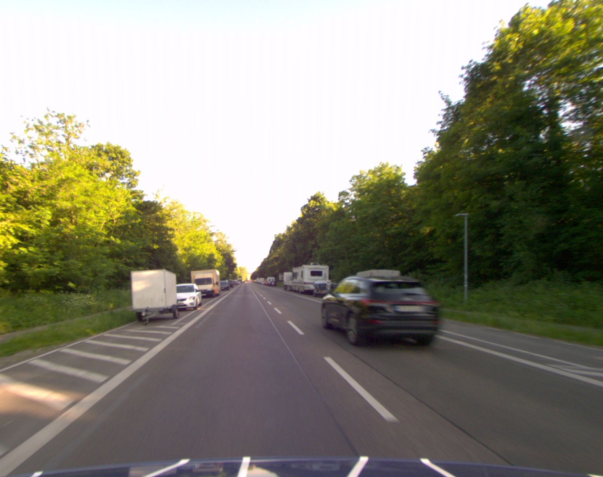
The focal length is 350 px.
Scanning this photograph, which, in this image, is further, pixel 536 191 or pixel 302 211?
pixel 302 211

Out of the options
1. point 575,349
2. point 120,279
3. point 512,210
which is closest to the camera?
point 575,349

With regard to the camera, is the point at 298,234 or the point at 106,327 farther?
the point at 298,234

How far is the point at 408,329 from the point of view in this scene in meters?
5.71

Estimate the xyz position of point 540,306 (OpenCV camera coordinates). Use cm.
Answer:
(968, 295, 1595)

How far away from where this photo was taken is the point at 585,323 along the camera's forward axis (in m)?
13.6

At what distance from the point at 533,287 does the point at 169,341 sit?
1810cm

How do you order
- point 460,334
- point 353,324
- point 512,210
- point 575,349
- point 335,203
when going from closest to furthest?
point 460,334, point 353,324, point 575,349, point 512,210, point 335,203

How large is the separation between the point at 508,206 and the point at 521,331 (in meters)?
11.7

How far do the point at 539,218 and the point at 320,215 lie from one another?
56.6 meters

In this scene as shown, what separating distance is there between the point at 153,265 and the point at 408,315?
36017mm

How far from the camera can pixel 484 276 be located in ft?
98.0

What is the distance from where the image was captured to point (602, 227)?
21.4 meters

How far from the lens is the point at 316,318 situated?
14.1 m

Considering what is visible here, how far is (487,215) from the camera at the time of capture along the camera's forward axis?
2368 cm

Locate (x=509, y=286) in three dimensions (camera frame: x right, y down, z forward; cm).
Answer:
(1095, 276, 2064)

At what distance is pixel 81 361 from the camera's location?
683 cm

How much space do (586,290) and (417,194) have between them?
23.1 metres

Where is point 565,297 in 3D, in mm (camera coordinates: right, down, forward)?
(10279, 2489, 15531)

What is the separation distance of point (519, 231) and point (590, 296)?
492 centimetres

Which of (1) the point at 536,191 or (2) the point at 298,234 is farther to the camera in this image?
(2) the point at 298,234

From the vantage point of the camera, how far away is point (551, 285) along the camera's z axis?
1866cm

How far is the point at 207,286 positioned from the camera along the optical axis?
3155 centimetres
